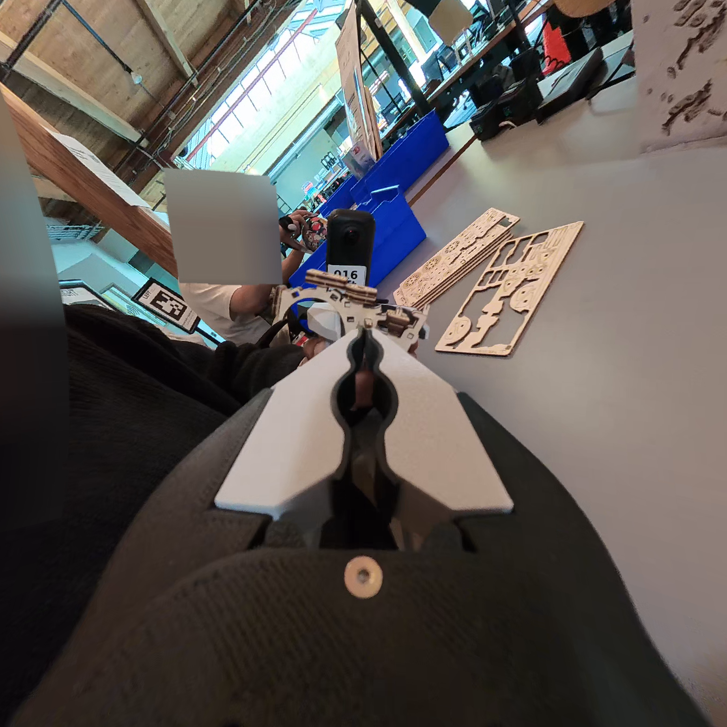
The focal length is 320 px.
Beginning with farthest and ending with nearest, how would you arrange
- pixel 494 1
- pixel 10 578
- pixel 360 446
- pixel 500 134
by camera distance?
pixel 494 1, pixel 500 134, pixel 360 446, pixel 10 578

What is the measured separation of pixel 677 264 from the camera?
0.210m

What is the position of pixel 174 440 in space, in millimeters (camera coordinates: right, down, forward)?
(-169, 69, 287)

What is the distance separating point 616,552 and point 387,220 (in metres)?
0.531

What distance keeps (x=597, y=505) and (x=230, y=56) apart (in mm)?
6887

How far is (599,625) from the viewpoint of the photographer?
49mm

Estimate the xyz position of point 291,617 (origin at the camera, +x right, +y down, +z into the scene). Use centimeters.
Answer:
(-1.0, 3.6, 4.6)

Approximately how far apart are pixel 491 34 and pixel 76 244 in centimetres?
559.7

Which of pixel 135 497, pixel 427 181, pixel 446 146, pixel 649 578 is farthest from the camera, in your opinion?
pixel 446 146

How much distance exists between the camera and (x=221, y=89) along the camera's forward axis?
4.921 m

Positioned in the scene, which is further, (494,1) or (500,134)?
(494,1)

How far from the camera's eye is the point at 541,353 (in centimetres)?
24.3

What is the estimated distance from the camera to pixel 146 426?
0.925 ft

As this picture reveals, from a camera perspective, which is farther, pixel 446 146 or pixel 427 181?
pixel 446 146

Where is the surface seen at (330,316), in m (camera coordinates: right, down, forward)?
(-0.020, -0.029, 0.197)

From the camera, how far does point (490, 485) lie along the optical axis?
6.8 cm

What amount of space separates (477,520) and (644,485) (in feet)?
0.482

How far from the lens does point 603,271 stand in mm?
250

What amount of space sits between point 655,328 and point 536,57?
0.671 metres

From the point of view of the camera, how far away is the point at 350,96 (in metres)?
1.189

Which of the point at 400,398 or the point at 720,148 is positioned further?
the point at 720,148

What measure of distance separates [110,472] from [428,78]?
5539mm

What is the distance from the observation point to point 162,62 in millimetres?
4285
